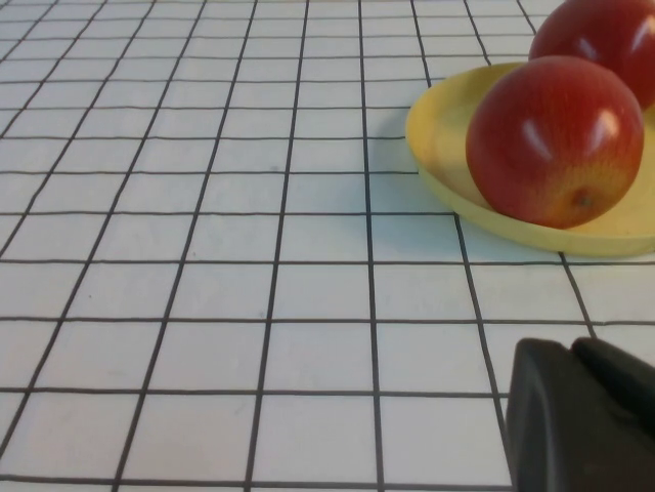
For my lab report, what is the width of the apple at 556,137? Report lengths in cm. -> 7.9 cm
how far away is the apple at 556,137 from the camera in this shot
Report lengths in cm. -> 27.4 cm
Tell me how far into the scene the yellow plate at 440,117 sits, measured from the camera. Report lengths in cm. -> 39.9 cm
